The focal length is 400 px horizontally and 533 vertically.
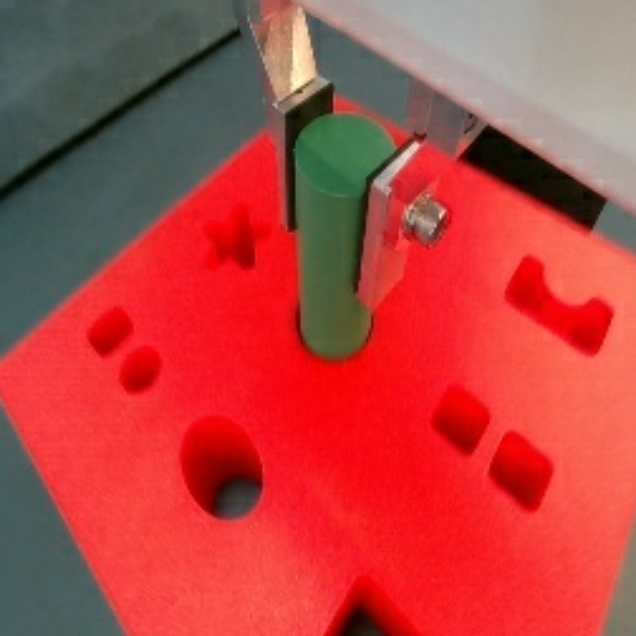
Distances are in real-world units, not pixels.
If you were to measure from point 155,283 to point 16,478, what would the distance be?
4.28 inches

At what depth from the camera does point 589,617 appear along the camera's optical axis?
0.397ft

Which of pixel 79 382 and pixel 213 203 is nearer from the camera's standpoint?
pixel 79 382

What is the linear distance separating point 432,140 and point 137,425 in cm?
13.5

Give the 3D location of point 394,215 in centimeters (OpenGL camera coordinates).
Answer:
(2.1, 2.1, -10.8)

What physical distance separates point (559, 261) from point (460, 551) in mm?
119

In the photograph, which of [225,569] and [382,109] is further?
[382,109]

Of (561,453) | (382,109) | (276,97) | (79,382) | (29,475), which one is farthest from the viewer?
(382,109)

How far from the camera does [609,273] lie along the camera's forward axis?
184 mm

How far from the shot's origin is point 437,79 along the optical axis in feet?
0.238

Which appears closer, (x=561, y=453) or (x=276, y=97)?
(x=276, y=97)

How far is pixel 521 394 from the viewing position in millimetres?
157

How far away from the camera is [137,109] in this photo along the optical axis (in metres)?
0.365

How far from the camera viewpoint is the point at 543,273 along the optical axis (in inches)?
7.32

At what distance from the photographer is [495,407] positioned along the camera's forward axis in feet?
0.509

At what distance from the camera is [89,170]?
324mm

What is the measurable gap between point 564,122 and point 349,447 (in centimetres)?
11.0

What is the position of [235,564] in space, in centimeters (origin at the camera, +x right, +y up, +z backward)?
(-2.8, -6.3, -13.2)

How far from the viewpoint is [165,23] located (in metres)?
0.379

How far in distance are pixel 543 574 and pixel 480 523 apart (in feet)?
0.069

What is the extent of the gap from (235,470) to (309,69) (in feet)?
0.442

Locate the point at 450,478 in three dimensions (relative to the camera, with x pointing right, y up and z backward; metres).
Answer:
(0.048, -0.044, -0.143)

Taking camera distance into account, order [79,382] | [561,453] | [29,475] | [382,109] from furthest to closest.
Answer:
[382,109] → [29,475] → [79,382] → [561,453]
